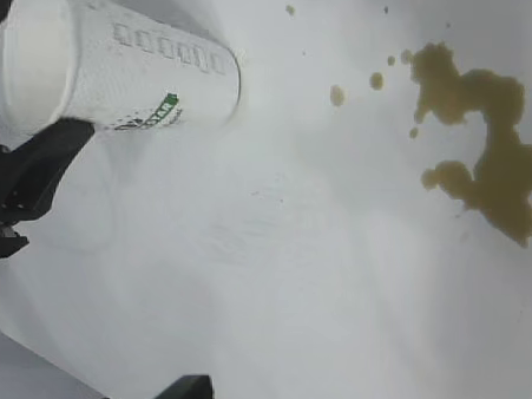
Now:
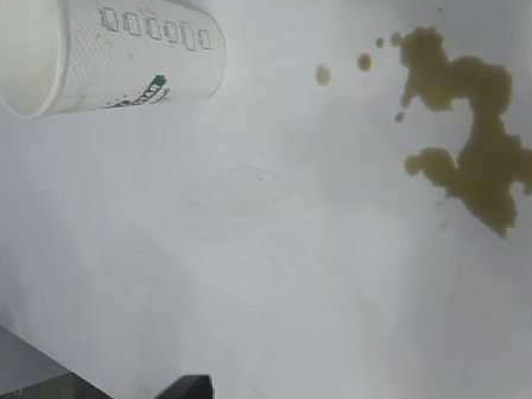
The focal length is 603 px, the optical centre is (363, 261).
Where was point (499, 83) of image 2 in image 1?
[511, 94]
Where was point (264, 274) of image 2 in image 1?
[288, 293]
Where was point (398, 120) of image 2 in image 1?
[412, 136]
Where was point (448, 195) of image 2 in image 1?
[466, 207]
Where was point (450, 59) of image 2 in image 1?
[460, 73]
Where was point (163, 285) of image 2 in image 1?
[190, 308]
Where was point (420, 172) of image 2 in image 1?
[437, 186]
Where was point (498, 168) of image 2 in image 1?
[515, 178]
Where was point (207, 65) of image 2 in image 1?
[223, 92]
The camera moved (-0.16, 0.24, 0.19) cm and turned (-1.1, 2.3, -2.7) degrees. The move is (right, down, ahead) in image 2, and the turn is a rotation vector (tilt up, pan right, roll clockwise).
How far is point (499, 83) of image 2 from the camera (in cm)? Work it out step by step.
Match in image 1: (511, 94)
Lens distortion: small
Corrected for the turn = (511, 94) rotated by (1.1, -2.3, 2.7) degrees = (494, 90)
Shift in y = 90 - 83 = 7 px, too small to triangulate
Depth by eye ~ 28.2 cm
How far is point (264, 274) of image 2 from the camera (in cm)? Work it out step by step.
Match in image 1: (288, 293)
Lens distortion: small
Corrected for the turn = (288, 293) rotated by (1.1, -2.3, 2.7) degrees = (262, 277)
Shift in y = 277 - 274 = 3 px, too small to triangulate
Depth by eye ~ 39.8 cm
